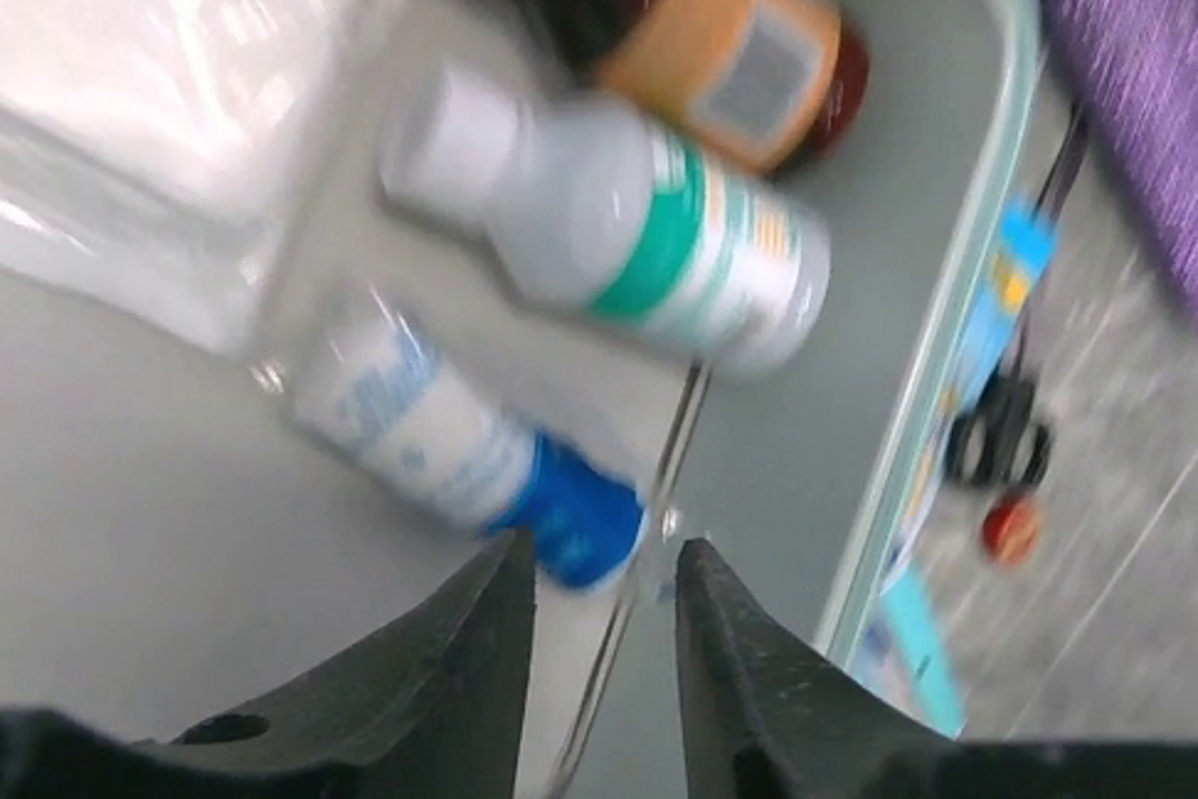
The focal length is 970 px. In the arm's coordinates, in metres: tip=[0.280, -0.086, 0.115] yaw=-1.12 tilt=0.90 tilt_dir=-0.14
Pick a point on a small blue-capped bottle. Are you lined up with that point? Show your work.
Small blue-capped bottle: at (449, 440)
Spot straight below the gripper: (432, 472)
Gap right in the picture ≈ 0.003 m
Gap up in the picture ≈ 0.007 m
Picture right, in the arm's axes = (cos(yaw), sin(yaw)) = (cos(-1.12), sin(-1.12)) = (0.436, -0.900)
Picture up, in the arm's axes = (-sin(yaw), cos(yaw)) = (0.900, 0.436)
Move = gap right * picture right + gap up * picture up = 0.003 * (0.436, -0.900) + 0.007 * (0.900, 0.436) = (0.008, 0.000) m
Target = tip + move = (0.280, -0.086) + (0.008, 0.000) = (0.288, -0.086) m
Length of the move = sqrt(0.008^2 + 0.000^2) = 0.008 m
Lined up (within 0.02 m)? 0.008 < 0.02, so yes
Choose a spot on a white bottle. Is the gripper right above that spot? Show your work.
White bottle: at (634, 233)
Spot straight below the gripper: (432, 472)
Gap right in the picture ≈ 0.037 m
Gap up in the picture ≈ 0.050 m
Picture right, in the arm's axes = (cos(yaw), sin(yaw)) = (cos(-1.12), sin(-1.12)) = (0.436, -0.900)
Picture up, in the arm's axes = (-sin(yaw), cos(yaw)) = (0.900, 0.436)
Move = gap right * picture right + gap up * picture up = 0.037 * (0.436, -0.900) + 0.050 * (0.900, 0.436) = (0.061, -0.011) m
Target = tip + move = (0.280, -0.086) + (0.061, -0.011) = (0.341, -0.097) m
Length of the move = sqrt(0.061^2 + (-0.011)^2) = 0.062 m
Lined up (within 0.02 m)? 0.062 >= 0.02, so no
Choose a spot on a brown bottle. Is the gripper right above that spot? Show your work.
Brown bottle: at (681, 33)
Spot straight below the gripper: (432, 472)
Gap right in the picture ≈ 0.048 m
Gap up in the picture ≈ 0.091 m
Picture right, in the arm's axes = (cos(yaw), sin(yaw)) = (cos(-1.12), sin(-1.12)) = (0.436, -0.900)
Picture up, in the arm's axes = (-sin(yaw), cos(yaw)) = (0.900, 0.436)
Move = gap right * picture right + gap up * picture up = 0.048 * (0.436, -0.900) + 0.091 * (0.900, 0.436) = (0.103, -0.004) m
Target = tip + move = (0.280, -0.086) + (0.103, -0.004) = (0.383, -0.090) m
Length of the move = sqrt(0.103^2 + (-0.004)^2) = 0.103 m
Lined up (within 0.02 m)? 0.103 >= 0.02, so no
